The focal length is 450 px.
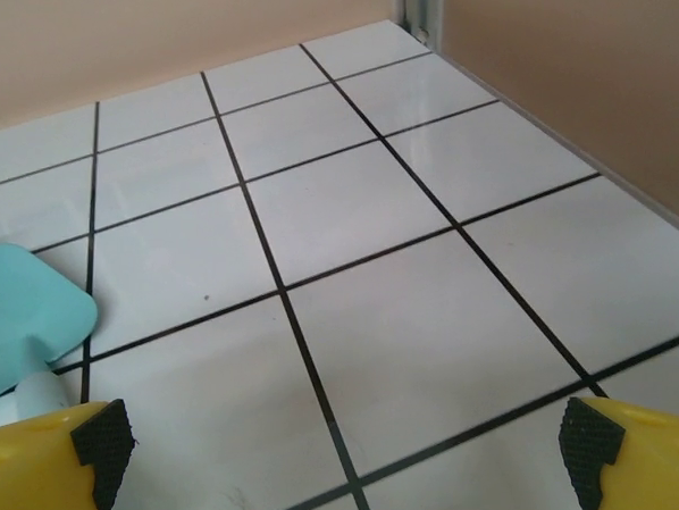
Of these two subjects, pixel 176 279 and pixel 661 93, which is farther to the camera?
pixel 661 93

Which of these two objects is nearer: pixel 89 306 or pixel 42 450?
pixel 42 450

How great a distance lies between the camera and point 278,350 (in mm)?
204

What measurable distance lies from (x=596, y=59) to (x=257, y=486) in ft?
1.075

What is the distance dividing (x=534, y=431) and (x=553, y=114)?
10.52 inches

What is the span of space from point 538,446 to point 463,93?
0.262m

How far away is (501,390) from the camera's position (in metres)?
0.177

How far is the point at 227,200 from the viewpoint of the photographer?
28.5cm

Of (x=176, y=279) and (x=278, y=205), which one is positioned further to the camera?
(x=278, y=205)

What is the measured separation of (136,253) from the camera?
26.1cm

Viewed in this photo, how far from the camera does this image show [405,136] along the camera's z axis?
12.17 inches

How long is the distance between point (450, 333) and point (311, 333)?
0.063 metres

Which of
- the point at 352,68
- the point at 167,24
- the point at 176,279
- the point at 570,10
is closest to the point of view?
the point at 176,279

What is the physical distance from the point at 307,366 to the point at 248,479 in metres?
0.051

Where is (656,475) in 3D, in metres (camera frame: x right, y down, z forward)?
(0.048, 0.033, 0.067)

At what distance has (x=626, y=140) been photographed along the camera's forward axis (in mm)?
287

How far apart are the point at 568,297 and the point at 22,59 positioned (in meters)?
0.481

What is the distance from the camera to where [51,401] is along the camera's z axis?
0.183 m

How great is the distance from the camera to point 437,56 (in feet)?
1.273

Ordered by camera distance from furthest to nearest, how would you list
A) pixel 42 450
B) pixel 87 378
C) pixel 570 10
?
pixel 570 10, pixel 87 378, pixel 42 450

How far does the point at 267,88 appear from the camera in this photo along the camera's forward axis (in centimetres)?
38.6

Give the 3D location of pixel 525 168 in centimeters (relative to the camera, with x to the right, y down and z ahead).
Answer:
(11.1, -5.2, 27.0)

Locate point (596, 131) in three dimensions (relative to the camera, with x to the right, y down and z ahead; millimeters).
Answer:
(177, -85, 310)
